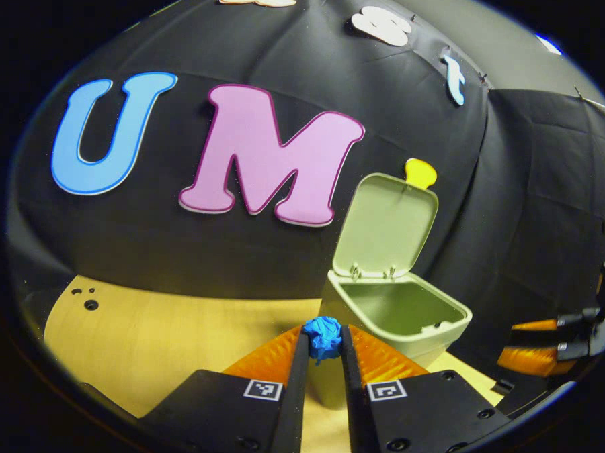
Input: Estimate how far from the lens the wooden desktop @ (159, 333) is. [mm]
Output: 366 millimeters
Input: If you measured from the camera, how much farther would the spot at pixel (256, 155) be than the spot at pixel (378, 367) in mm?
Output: 307 millimeters
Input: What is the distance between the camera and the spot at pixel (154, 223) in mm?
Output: 375 millimeters
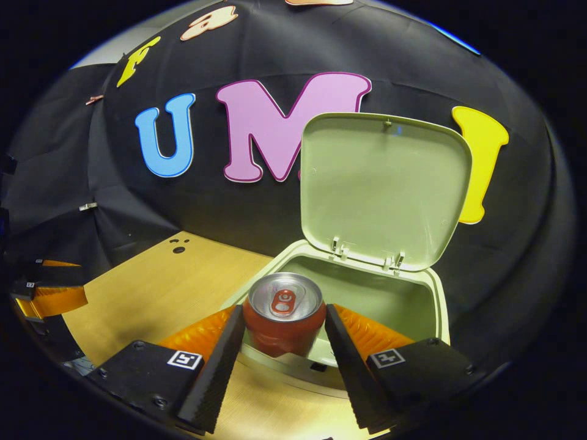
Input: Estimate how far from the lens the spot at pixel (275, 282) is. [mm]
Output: 133 millimeters
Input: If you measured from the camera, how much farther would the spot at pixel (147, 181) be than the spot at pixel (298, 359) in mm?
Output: 491 millimeters
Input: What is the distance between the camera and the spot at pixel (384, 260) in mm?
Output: 229 millimeters
